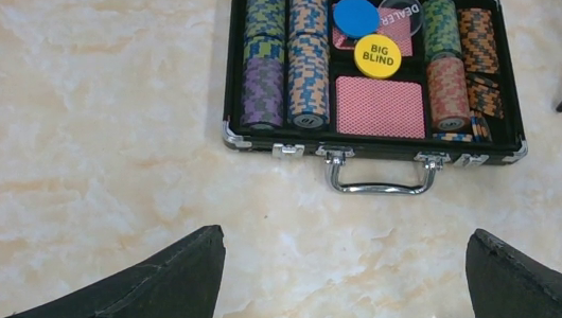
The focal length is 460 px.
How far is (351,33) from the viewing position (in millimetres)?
484

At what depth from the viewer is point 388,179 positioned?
0.450m

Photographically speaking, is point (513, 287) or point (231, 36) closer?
point (513, 287)

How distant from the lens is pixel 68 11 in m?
0.496

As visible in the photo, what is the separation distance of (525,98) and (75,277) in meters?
0.493

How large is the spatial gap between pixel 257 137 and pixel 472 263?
29.8 cm

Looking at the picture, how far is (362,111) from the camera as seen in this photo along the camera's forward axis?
1.482 feet

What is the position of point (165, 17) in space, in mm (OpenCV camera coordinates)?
(-117, -147, 502)

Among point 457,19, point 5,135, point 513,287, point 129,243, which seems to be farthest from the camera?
point 457,19

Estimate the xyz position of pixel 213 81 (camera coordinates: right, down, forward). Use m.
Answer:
(-0.066, -0.078, 0.478)

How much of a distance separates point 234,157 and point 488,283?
0.347 meters

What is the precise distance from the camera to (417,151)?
0.424 meters

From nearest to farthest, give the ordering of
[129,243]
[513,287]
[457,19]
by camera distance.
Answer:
1. [513,287]
2. [129,243]
3. [457,19]

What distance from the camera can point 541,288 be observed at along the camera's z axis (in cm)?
8.6

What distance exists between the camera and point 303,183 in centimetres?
44.3

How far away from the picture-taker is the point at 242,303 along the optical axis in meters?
0.397

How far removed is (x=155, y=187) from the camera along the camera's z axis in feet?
1.417

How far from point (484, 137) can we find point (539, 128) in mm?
105

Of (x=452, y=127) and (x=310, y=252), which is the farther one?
(x=452, y=127)

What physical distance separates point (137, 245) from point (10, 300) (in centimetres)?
10.2

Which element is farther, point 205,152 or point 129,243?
point 205,152

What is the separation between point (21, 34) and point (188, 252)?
0.447 metres

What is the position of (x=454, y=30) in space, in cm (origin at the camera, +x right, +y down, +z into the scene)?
(18.4, -13.7, 47.2)
